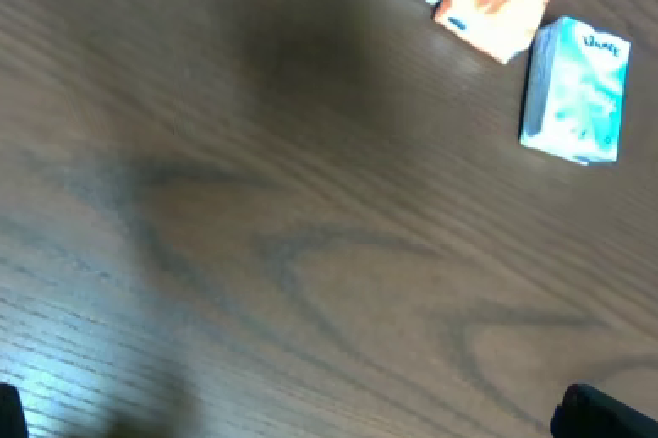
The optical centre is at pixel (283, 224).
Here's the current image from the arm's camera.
Report x, y, z in cm for the snack packet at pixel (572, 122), relative to the camera, with axes x forward, y right, z up.
(30.7, 16.2, 5.8)
